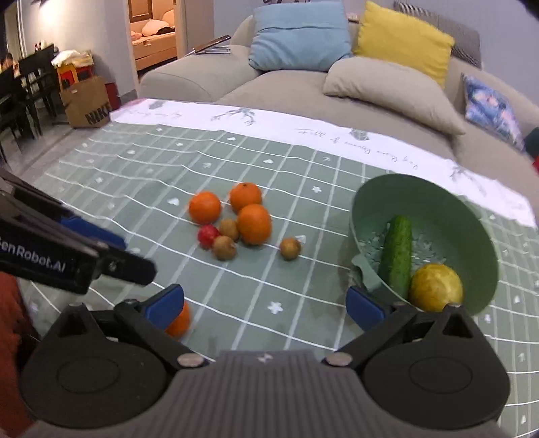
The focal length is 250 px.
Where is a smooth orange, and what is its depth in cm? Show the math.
Pixel: (253, 218)
Edges: (254, 204), (254, 244)
Span in pixels = 244 − 204 = 40 px
True span ≈ 4.7 cm
Distance = focal length × true span / span in pixels = 250 × 4.7 / 40 = 29.4 cm
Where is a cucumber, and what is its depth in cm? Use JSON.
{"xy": [395, 265], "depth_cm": 24.6}
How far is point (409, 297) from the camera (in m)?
0.233
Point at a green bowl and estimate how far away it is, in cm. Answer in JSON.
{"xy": [438, 216], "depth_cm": 28.8}
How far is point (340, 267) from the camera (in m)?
0.290
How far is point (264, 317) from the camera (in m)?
0.247
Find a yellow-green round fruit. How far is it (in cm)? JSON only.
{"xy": [437, 285], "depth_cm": 20.6}
